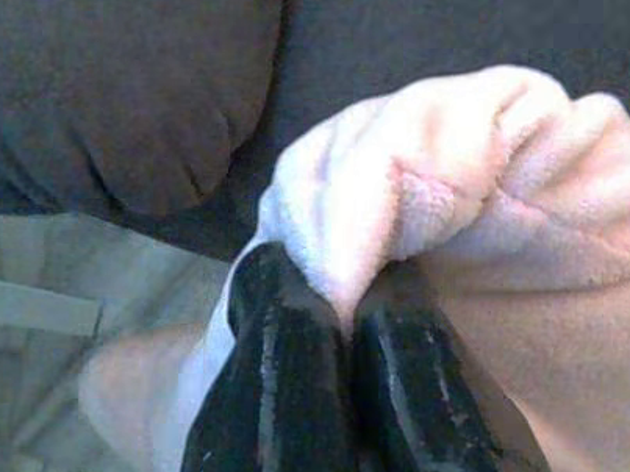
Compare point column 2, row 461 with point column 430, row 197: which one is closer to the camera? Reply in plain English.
Point column 430, row 197, by the look of it.

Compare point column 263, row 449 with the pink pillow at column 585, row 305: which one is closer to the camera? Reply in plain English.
Point column 263, row 449, by the look of it.

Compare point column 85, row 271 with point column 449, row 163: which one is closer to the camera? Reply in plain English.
Point column 449, row 163, by the look of it.

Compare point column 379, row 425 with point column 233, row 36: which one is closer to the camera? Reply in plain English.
Point column 379, row 425, by the look of it.

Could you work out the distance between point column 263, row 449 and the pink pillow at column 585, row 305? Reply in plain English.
approx 63 millimeters

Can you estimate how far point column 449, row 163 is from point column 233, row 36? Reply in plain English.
My estimate is 199 millimeters.

